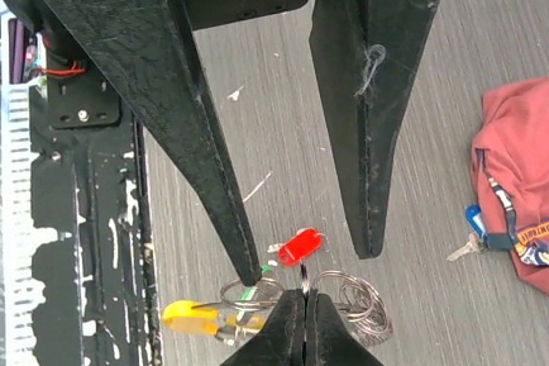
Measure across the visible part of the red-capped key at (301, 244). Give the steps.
Real size ≈ 4.8 cm
Edge pixels: (280, 261), (319, 232)
Size in the image = √((319 - 280)² + (261 - 232)²) = 49 px
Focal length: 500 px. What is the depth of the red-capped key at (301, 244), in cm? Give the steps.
Distance from the camera = focal length · real size / size in the image = 500 · 4.8 / 49 = 49.0 cm
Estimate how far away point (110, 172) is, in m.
0.499
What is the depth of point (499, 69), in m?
0.585
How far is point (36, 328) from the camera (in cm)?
45.5
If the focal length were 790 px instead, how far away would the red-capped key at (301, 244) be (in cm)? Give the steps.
Distance from the camera = focal length · real size / size in the image = 790 · 4.8 / 49 = 77.4 cm
